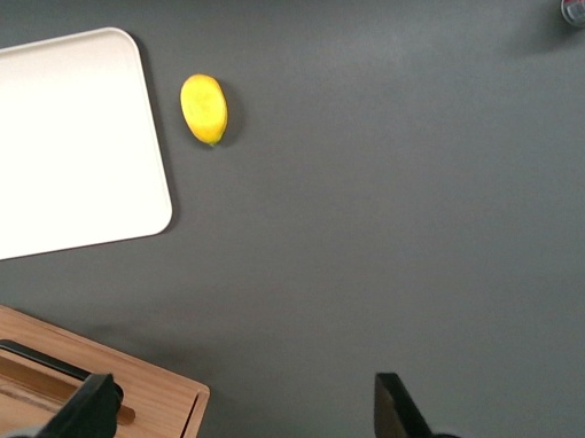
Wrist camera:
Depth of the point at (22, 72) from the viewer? That's 565 millimetres.
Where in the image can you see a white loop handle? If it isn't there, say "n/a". n/a
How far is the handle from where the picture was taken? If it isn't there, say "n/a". It's roughly 497 millimetres from the lens.
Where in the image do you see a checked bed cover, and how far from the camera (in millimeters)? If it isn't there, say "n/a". n/a
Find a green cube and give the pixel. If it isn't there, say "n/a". n/a
